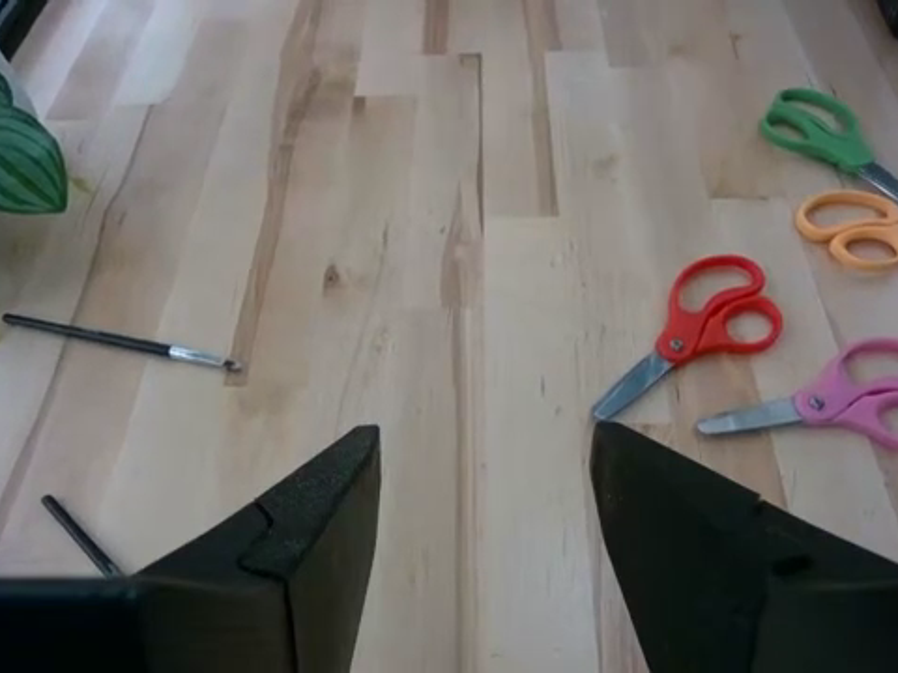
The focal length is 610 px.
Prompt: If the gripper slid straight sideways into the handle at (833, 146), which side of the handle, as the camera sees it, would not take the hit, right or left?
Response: right

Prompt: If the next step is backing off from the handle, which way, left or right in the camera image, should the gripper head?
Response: left

